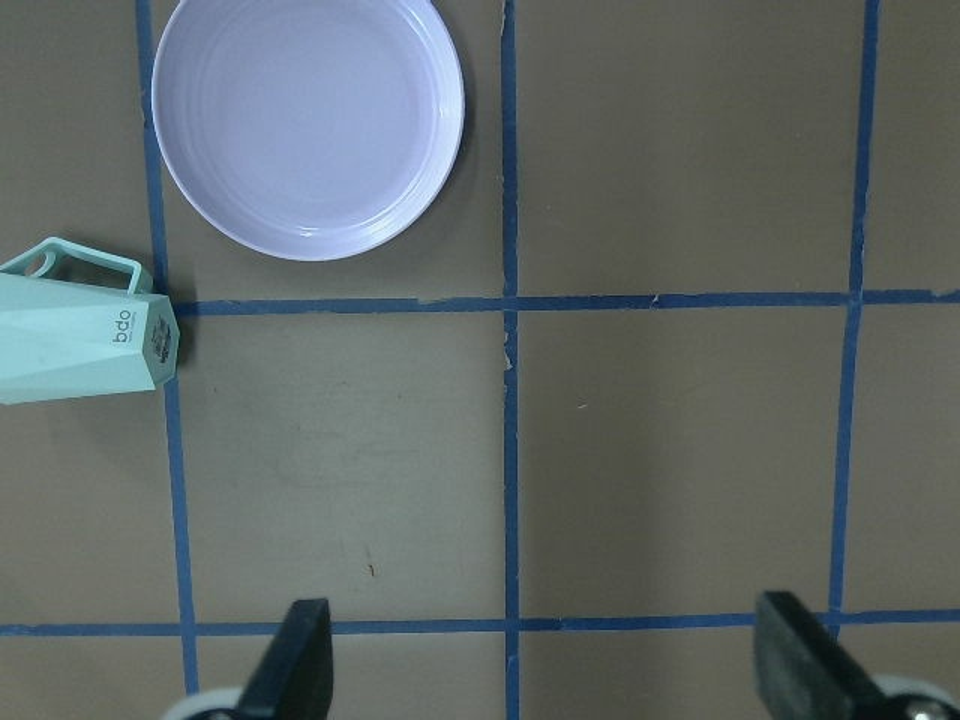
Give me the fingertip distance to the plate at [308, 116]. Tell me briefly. Roughly 15.7 inches.
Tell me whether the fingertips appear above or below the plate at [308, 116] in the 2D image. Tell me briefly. The fingertips appear below the plate at [308, 116] in the 2D image.
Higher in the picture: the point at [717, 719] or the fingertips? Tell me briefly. The fingertips are higher in the picture.
